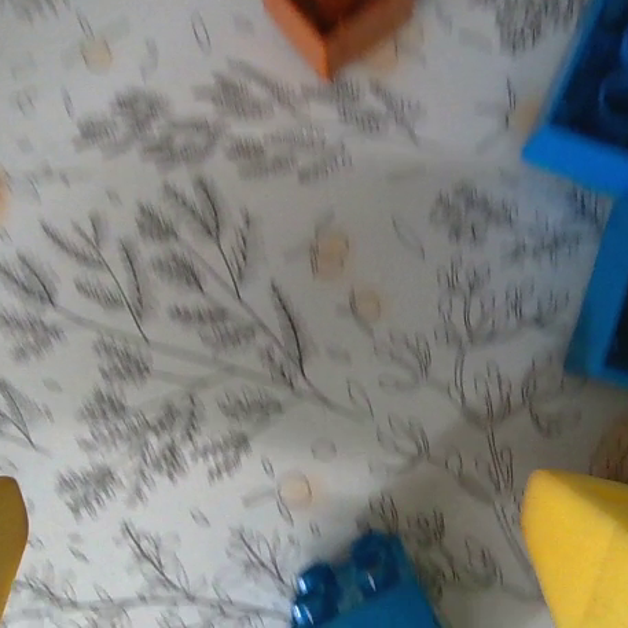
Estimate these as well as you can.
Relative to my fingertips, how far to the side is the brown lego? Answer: 18 mm to the right.
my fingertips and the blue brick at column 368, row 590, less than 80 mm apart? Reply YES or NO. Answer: YES.
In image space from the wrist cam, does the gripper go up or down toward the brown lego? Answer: Up.
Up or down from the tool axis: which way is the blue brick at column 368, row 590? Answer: Down.
